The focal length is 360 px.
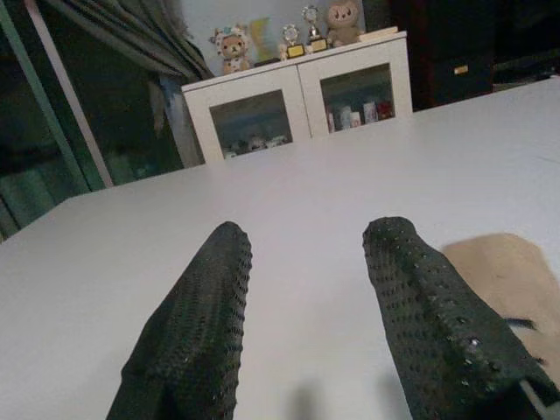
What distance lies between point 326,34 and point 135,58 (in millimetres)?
631

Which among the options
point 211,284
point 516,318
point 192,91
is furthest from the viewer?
point 192,91

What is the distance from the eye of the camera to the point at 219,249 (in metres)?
0.082

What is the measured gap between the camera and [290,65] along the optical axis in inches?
37.67

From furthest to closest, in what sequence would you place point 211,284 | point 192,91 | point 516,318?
point 192,91, point 516,318, point 211,284

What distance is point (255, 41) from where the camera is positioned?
3.804 ft

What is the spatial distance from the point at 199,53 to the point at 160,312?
1.249 meters

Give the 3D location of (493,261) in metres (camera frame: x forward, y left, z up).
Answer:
(0.194, -0.116, -0.028)

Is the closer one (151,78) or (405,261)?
(405,261)

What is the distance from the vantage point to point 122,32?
1096mm

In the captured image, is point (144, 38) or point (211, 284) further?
point (144, 38)

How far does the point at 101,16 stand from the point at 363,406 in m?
1.274

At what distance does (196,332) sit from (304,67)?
3.261ft

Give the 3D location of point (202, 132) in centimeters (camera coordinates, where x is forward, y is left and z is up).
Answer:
(98.1, 21.8, 21.3)

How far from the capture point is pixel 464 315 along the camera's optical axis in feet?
0.199

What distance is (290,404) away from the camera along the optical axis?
17.0 cm

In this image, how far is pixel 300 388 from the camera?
177 millimetres

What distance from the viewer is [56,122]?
1245mm

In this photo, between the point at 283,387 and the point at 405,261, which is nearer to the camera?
the point at 405,261

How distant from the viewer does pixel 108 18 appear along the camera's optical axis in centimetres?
107.5

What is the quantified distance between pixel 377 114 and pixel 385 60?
0.154 m

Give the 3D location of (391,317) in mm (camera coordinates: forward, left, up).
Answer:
(85, -26, -26)
